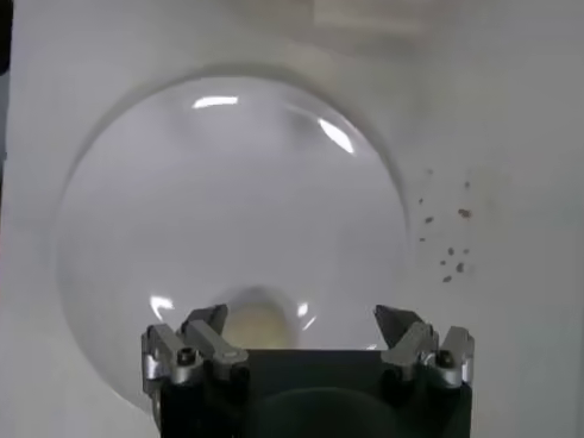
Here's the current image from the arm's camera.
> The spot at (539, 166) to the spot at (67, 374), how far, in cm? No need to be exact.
52 cm.
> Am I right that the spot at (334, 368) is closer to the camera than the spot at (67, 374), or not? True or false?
True.
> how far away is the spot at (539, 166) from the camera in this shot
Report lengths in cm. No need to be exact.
42 cm.
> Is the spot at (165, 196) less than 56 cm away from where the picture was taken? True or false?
True.
